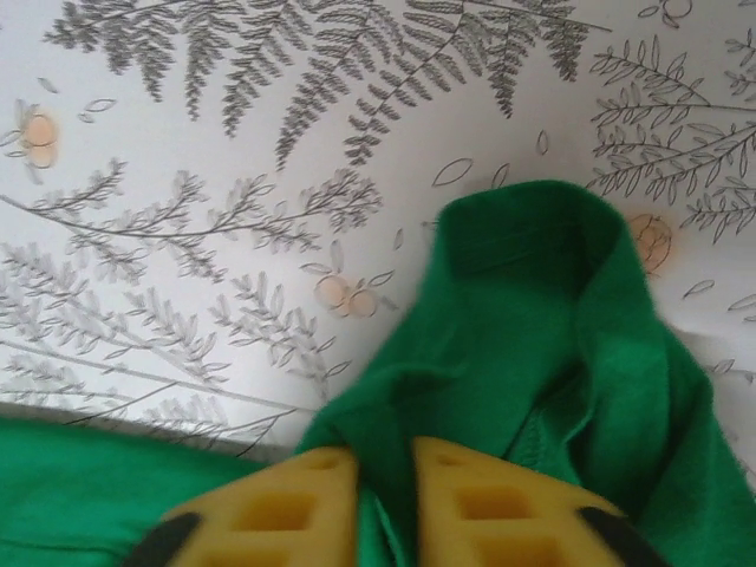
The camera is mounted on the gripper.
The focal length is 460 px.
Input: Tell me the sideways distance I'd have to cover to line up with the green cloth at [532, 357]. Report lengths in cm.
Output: 3.9 centimeters to the right
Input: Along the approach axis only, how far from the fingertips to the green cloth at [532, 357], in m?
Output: Roughly 0.033 meters
